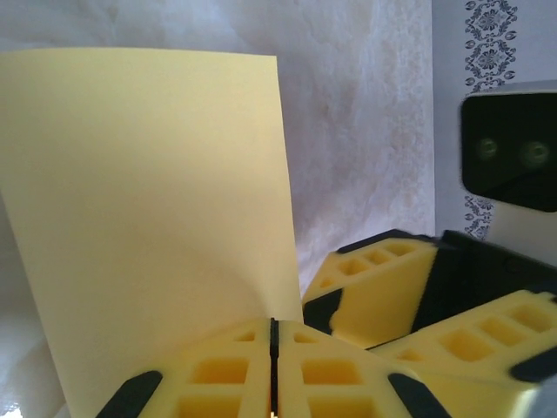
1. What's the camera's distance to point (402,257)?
It's 13.4 cm away.
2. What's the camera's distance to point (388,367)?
It's 6.6 cm away.
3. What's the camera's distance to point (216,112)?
It's 8.6 cm away.
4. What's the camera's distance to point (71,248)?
It's 7.9 cm away.
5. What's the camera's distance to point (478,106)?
It's 13.1 cm away.
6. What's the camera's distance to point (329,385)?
It's 6.1 cm away.
